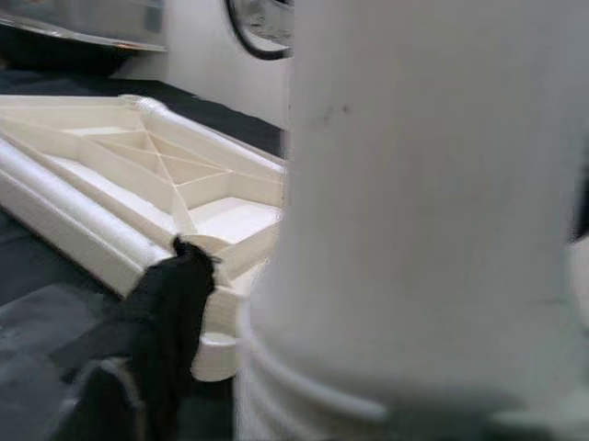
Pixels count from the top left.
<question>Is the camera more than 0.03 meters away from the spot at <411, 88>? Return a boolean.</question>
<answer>true</answer>
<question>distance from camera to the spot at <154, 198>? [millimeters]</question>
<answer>385 millimeters</answer>
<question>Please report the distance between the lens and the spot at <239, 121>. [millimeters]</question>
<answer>824 millimeters</answer>
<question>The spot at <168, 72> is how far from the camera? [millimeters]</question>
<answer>964 millimeters</answer>
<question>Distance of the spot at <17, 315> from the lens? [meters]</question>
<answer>0.233 meters</answer>
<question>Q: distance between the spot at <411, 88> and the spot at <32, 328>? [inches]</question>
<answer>10.1 inches</answer>
